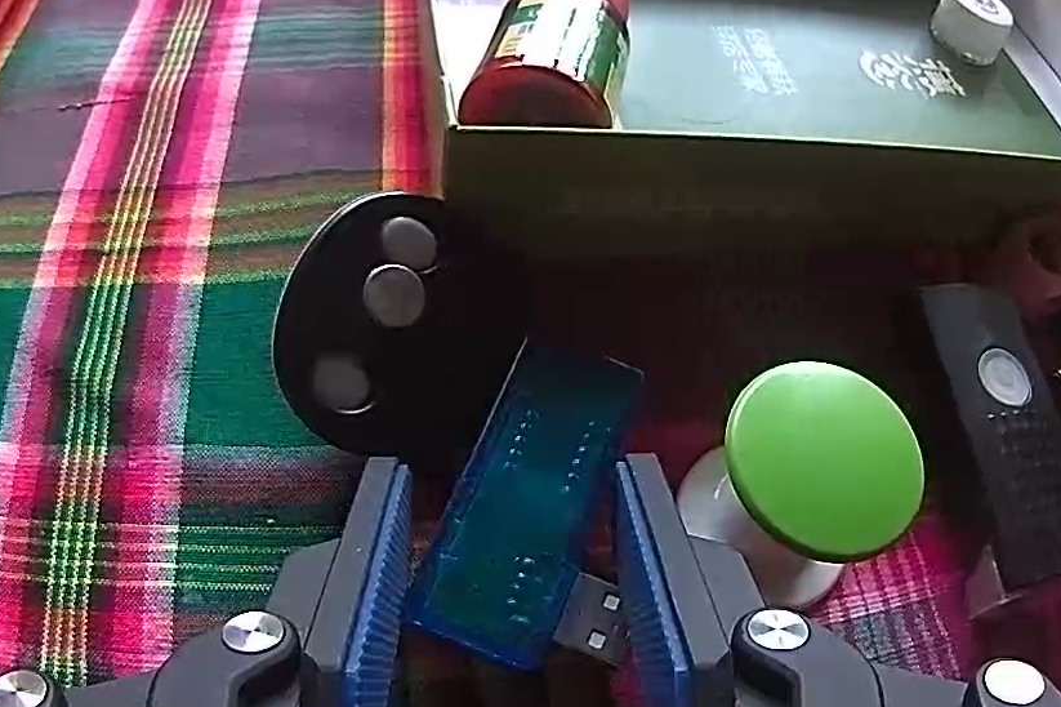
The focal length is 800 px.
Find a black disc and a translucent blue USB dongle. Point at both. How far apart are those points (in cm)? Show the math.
Black disc: pixel (379, 328), depth ≈ 12.5 cm
Translucent blue USB dongle: pixel (527, 508), depth ≈ 11.1 cm
Offset across the image ≈ 3.4 cm
Depth offset = 12.5 − 11.1 = 1.4 cm
Total distance = √(offset across the image² + depth offset²) = √(3.4² + 1.4²) = 3.7 cm
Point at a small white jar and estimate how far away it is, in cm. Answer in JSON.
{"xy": [972, 21], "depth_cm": 22.7}
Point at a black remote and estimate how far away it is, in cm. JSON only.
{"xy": [1011, 431], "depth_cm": 12.4}
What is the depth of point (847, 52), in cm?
22.7
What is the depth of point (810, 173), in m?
0.147
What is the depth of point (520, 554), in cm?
10.8
